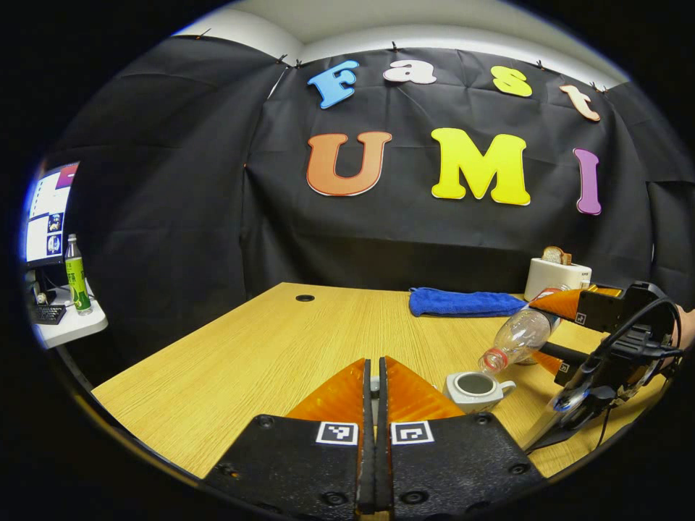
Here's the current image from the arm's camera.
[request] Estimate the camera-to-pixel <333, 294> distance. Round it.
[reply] approx. 68 cm
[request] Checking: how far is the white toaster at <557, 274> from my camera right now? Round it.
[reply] approx. 42 cm
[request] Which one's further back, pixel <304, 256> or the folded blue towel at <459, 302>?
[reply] pixel <304, 256>
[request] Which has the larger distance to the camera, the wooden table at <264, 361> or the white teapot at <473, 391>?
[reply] the wooden table
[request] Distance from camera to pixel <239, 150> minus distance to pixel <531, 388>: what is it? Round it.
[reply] approx. 57 cm
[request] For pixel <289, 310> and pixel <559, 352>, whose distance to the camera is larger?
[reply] pixel <289, 310>
